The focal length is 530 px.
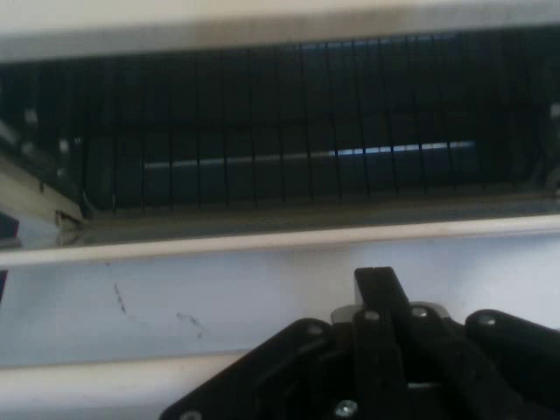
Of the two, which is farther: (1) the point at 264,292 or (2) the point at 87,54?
(1) the point at 264,292

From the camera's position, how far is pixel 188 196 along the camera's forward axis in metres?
0.444

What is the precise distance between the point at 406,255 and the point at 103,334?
26.7 centimetres

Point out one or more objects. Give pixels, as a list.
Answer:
- rack [280, 139]

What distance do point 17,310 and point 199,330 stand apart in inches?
6.18

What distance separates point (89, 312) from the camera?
454mm

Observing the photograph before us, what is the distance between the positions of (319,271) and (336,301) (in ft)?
0.095

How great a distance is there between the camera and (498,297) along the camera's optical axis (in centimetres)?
45.3

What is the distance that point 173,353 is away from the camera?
1.457 feet

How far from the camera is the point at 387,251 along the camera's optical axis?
0.465 meters

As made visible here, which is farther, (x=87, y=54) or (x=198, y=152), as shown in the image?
(x=198, y=152)

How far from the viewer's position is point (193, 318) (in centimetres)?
45.1

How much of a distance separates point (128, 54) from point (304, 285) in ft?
0.992

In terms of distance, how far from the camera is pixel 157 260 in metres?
0.465

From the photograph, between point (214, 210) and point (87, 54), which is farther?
point (214, 210)

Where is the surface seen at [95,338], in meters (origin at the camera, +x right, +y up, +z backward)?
(-0.155, -0.108, -0.448)

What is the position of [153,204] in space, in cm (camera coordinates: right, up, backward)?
(-10.7, 0.4, -44.5)

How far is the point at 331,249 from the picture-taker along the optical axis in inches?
18.33
